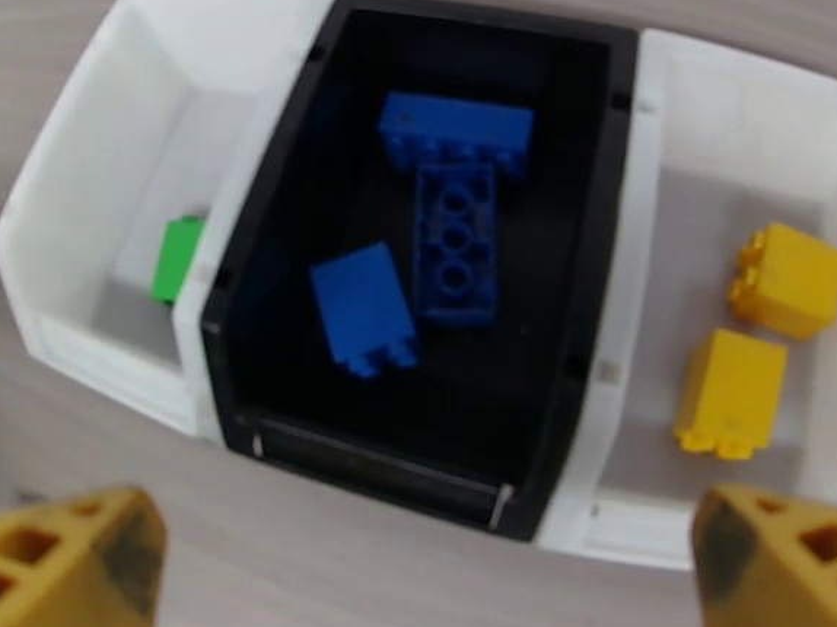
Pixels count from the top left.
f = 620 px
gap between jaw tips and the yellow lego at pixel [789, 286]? From the end effector fingertips to the yellow lego at pixel [789, 286] it is 18 centimeters.
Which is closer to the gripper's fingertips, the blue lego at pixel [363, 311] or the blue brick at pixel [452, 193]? Measured against the blue lego at pixel [363, 311] and the blue brick at pixel [452, 193], the gripper tips sit closer to the blue lego.
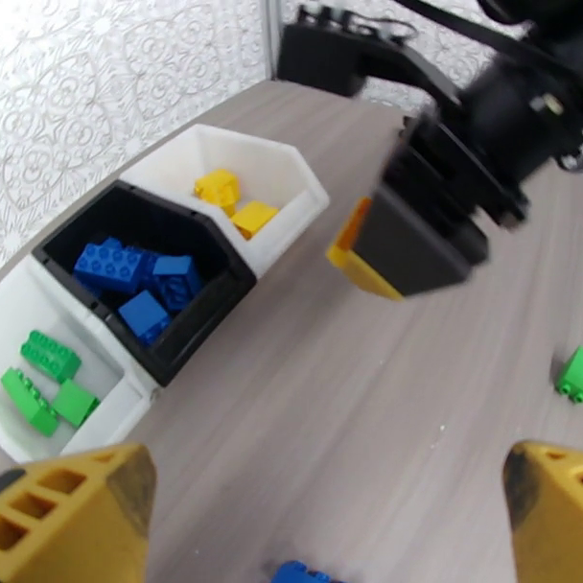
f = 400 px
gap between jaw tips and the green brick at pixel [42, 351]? From the end effector fingertips to the green brick at pixel [42, 351] it is 32 centimeters.
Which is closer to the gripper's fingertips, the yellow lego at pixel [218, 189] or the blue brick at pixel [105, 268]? Measured against the yellow lego at pixel [218, 189] and the blue brick at pixel [105, 268], the gripper tips sit closer to the blue brick.
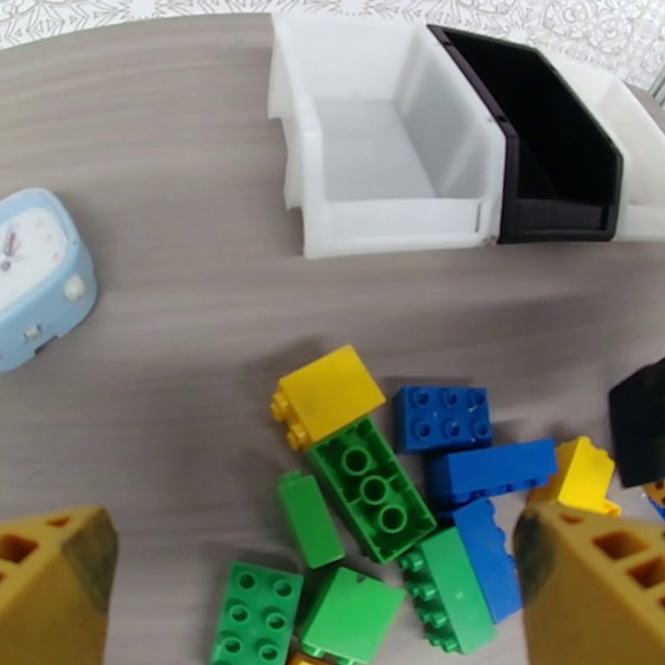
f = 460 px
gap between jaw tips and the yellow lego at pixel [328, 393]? From the end effector fingertips to the yellow lego at pixel [328, 393] it is 11 centimeters.
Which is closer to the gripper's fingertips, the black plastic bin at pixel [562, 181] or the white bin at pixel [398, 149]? Measured against the black plastic bin at pixel [562, 181] and the white bin at pixel [398, 149], the gripper tips sit closer to the white bin.
